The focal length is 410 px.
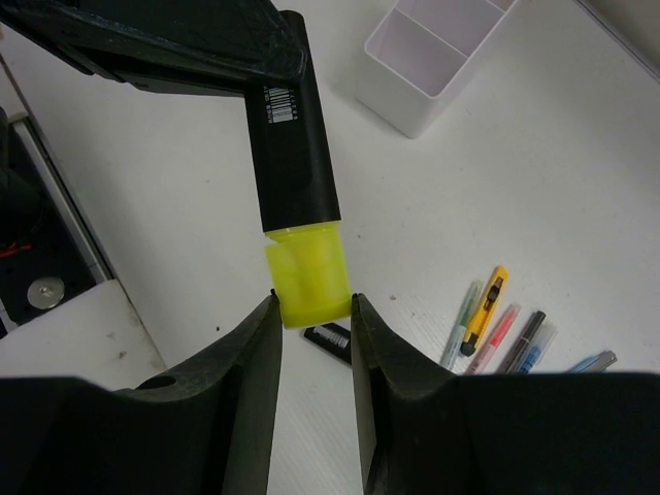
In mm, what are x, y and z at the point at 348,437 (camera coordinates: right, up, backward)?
(14, -161, -349)

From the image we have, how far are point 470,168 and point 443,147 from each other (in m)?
0.04

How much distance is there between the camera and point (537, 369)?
0.39m

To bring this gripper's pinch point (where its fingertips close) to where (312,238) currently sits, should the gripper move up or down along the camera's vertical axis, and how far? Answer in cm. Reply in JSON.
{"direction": "up", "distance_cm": 2.3}

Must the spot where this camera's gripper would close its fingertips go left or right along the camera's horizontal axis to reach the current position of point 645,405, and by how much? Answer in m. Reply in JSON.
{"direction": "right", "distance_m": 0.030}

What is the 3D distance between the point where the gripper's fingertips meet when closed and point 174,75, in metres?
0.10

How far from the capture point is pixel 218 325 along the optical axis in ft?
1.21

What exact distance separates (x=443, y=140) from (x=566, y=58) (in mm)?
237

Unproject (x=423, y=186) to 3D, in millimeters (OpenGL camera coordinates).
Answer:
(99, 70, -444)

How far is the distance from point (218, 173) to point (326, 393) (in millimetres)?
242

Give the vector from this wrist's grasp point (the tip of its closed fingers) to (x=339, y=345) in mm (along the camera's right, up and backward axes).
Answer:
(12, -66, -213)

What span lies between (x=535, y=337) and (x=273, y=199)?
353 millimetres

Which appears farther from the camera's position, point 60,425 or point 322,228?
point 322,228

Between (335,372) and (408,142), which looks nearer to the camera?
(335,372)

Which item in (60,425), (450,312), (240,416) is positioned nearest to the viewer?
(60,425)

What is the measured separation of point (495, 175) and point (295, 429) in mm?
340

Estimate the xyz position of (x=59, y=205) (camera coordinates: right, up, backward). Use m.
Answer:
(-0.261, 0.043, -0.386)

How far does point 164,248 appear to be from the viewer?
387mm

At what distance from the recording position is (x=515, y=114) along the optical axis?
0.49 m

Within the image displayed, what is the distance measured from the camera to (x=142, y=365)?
1.142 feet

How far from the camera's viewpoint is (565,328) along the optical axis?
0.41m

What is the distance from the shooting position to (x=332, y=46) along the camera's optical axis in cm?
49.6

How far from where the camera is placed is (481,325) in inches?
15.45

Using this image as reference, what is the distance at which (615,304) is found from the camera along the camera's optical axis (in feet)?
1.38

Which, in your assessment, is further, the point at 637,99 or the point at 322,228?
the point at 637,99

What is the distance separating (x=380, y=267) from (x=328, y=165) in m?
0.27

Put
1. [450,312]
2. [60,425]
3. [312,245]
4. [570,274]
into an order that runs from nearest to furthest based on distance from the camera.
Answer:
[60,425], [312,245], [450,312], [570,274]
